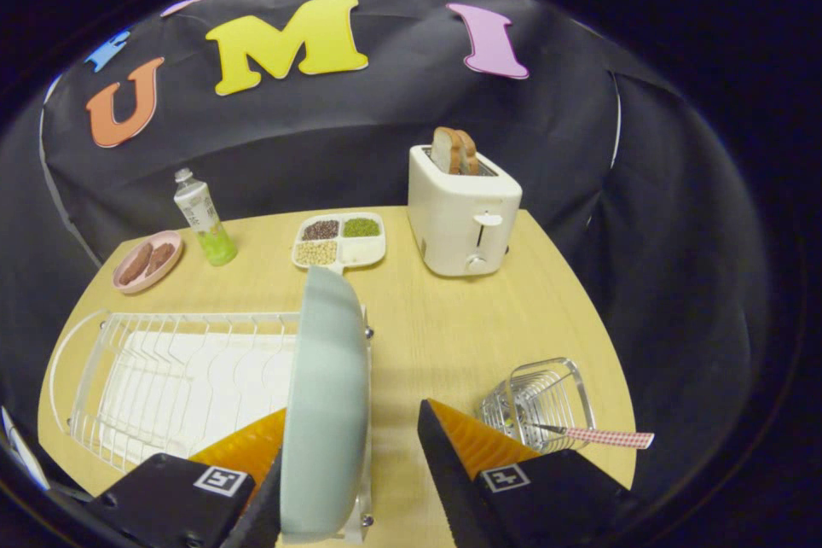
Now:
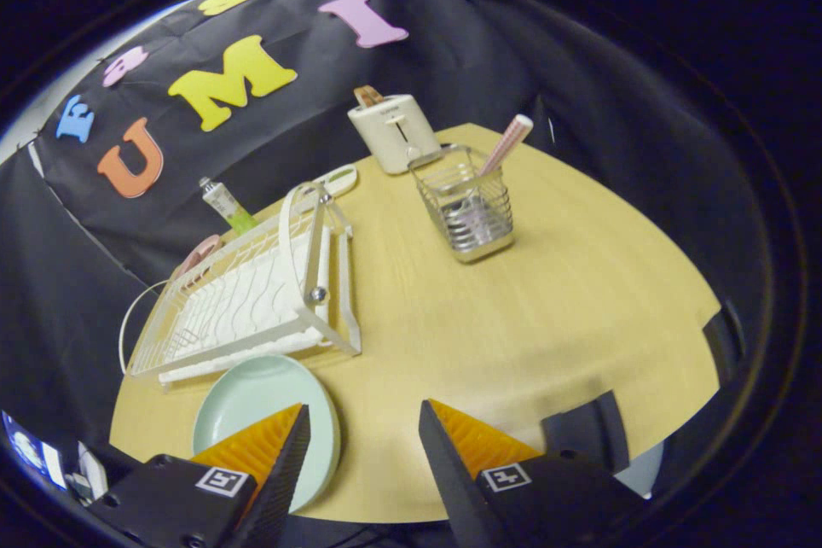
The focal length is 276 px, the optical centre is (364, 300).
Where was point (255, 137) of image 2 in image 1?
[272, 122]
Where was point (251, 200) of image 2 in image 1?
[231, 206]
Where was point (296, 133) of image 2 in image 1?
[324, 137]
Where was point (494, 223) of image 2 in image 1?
hidden
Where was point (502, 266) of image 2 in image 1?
hidden
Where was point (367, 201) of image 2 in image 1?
[389, 298]
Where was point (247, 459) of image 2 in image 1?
on the gripper
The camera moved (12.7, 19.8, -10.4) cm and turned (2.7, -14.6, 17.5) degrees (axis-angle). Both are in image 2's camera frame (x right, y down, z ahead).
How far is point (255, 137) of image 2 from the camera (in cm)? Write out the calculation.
Match in image 1: (272, 122)
Lens distortion: too large to triangulate
Depth ≈ 63.2 cm
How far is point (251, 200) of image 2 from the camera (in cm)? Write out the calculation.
Match in image 1: (231, 206)
Lens distortion: too large to triangulate
Depth ≈ 79.4 cm
